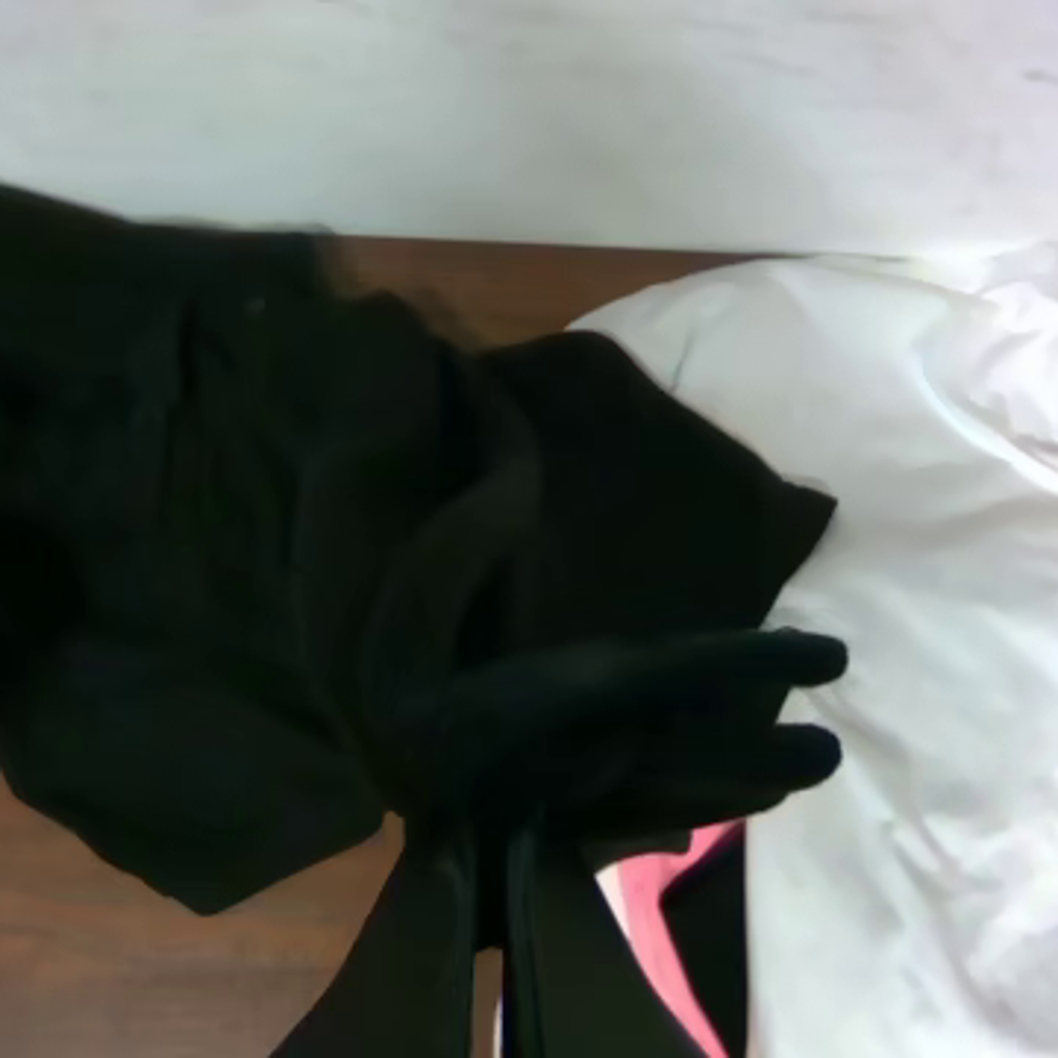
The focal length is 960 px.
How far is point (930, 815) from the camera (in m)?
0.367
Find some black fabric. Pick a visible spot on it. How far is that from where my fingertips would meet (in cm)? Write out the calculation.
Where the fingertips would meet: at (488, 875), depth ≈ 9.5 cm
Black fabric: at (706, 897), depth ≈ 36.3 cm
Forward = object depth − fingertip depth = 36.3 − 9.5 = 26.8 cm
Right of the fingertips ≈ 8.3 cm
Down from the fingertips ≈ 10.8 cm
Total distance = √(forward² + right² + down²) = √(26.8² + 8.3² + 10.8²) = 30.1 cm
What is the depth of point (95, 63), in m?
0.394
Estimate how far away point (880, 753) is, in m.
0.376
